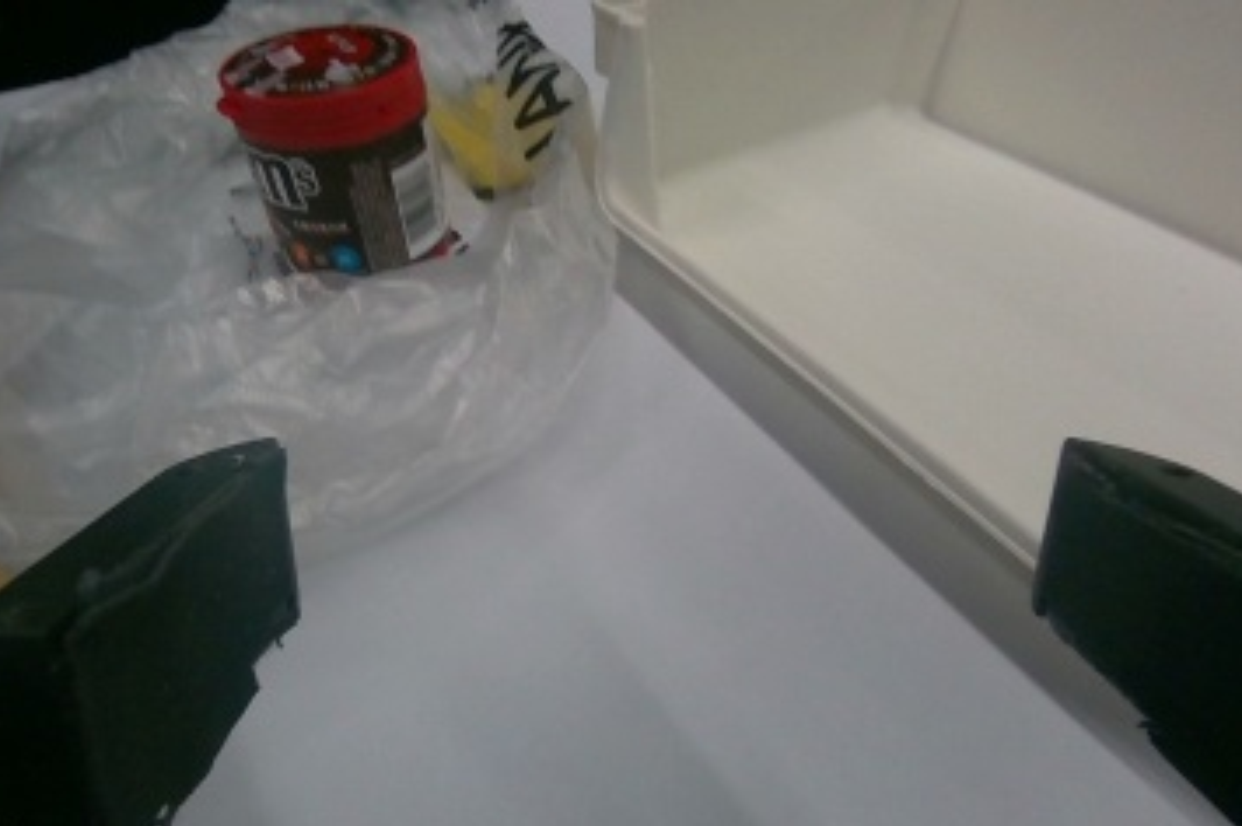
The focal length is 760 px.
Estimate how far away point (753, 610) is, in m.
0.19
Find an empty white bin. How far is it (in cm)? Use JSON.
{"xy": [974, 299], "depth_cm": 26.8}
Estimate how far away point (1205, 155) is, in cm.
27.8
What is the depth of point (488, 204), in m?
0.32
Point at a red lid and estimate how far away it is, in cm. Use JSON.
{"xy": [337, 106], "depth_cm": 23.0}
